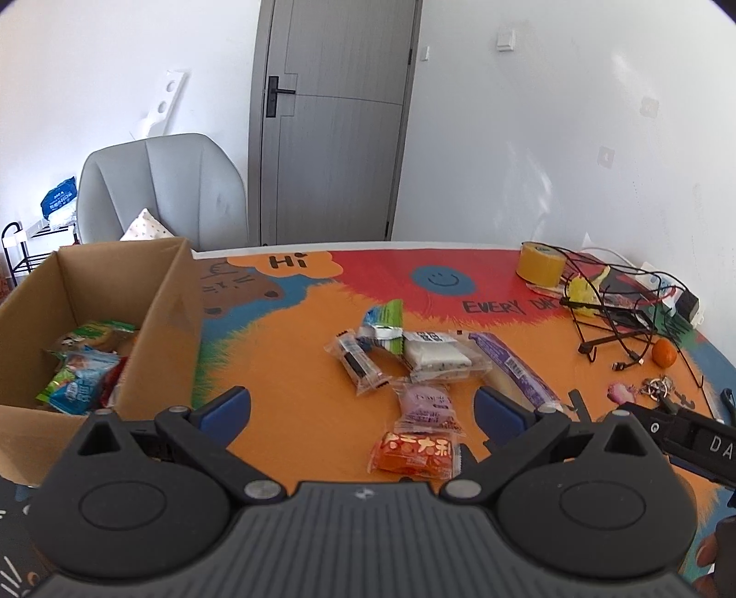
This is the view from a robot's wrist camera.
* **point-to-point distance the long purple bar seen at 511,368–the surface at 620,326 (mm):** 312
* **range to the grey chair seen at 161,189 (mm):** 751
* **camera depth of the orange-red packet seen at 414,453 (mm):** 207
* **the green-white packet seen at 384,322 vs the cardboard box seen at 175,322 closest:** cardboard box
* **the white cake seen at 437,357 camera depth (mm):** 272
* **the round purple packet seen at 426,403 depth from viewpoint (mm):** 243
